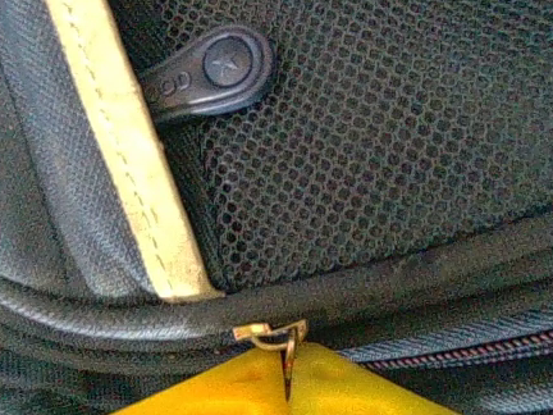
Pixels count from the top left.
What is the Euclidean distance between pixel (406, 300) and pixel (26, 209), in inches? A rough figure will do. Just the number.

3

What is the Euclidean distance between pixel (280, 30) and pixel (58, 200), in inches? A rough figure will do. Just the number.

2

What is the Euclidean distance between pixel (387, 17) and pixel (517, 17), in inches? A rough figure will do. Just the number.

1

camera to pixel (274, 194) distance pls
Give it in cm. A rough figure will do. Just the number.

9

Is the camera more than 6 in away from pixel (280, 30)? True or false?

false

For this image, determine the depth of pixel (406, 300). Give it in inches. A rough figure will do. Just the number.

4

